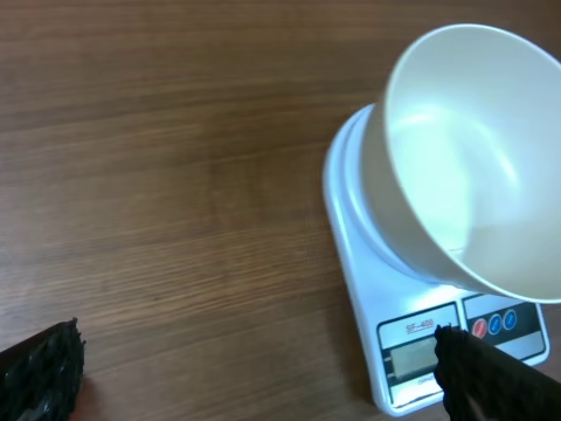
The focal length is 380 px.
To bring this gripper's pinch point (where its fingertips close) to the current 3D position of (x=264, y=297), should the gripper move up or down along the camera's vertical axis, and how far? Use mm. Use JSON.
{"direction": "down", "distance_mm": 25}

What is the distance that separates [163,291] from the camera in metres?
0.238

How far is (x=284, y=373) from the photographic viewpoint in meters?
0.247

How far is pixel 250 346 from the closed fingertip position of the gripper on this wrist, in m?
0.160

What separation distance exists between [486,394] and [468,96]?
24.4 centimetres

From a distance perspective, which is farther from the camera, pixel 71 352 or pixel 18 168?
pixel 18 168

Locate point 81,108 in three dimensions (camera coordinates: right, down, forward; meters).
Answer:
(-0.136, -0.070, 0.253)

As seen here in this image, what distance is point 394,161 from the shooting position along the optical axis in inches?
7.40

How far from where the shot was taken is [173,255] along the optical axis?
246 millimetres

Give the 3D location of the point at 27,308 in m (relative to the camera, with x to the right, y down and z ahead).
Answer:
(-0.148, 0.057, 0.214)

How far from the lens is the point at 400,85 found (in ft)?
0.765

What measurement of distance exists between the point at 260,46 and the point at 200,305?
0.210 metres

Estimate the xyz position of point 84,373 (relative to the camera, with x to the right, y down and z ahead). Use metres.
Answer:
(-0.114, 0.095, 0.214)

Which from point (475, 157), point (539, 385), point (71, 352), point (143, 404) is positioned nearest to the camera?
point (539, 385)

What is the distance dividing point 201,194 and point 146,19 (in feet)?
0.478

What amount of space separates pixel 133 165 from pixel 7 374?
0.202 meters

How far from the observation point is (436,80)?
25.7cm

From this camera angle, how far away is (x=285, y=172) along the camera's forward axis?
0.286m

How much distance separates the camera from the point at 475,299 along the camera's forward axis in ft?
0.916

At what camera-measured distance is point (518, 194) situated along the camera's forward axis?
0.923 ft

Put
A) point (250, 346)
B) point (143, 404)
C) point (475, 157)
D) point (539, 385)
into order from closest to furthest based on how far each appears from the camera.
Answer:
point (539, 385), point (143, 404), point (250, 346), point (475, 157)

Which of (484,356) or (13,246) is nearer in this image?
(484,356)

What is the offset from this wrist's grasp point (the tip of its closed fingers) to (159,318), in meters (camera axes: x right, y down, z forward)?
(-0.071, 0.033, 0.139)

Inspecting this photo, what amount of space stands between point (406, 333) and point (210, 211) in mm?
156

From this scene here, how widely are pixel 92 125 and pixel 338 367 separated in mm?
234

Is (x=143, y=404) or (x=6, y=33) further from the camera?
(x=6, y=33)

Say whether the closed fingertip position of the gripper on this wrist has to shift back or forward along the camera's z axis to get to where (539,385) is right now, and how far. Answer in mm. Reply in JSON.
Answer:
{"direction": "back", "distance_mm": 28}
